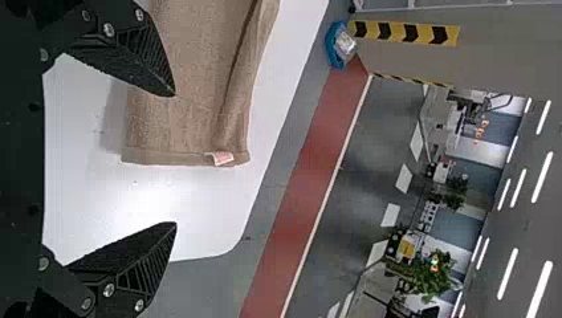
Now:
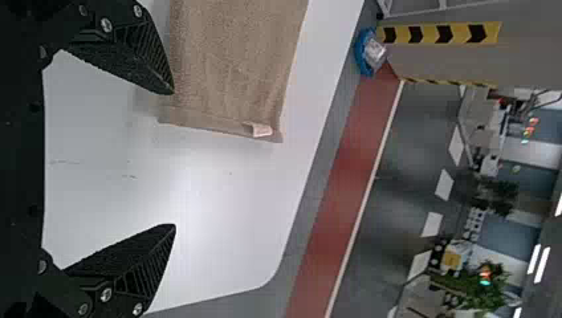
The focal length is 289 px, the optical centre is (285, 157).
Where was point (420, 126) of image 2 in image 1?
[385, 121]
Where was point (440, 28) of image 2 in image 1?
[407, 27]
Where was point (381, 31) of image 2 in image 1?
[352, 24]
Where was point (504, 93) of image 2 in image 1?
[461, 95]
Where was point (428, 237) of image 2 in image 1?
[386, 227]
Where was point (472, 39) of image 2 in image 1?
[435, 40]
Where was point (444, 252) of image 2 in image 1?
[400, 241]
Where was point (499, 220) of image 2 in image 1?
[449, 213]
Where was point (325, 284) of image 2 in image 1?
[287, 269]
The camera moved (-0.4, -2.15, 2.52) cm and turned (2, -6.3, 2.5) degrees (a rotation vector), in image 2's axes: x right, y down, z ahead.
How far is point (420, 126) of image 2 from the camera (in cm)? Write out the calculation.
In image 1: (385, 121)
Lens distortion: small
With the camera's turn undone = (385, 121) rotated by (-2, 6.3, -2.5) degrees = (420, 125)
Disparity in y = 125 - 126 = -1 px, too small to triangulate
Estimated depth ≈ 391.0 cm
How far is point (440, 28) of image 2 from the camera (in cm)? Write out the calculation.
In image 1: (407, 27)
Lens distortion: small
With the camera's turn undone = (407, 27) rotated by (-2, 6.3, -2.5) degrees = (438, 26)
Disparity in x = 438 - 440 = -2 px, too small to triangulate
Estimated depth ≈ 193.2 cm
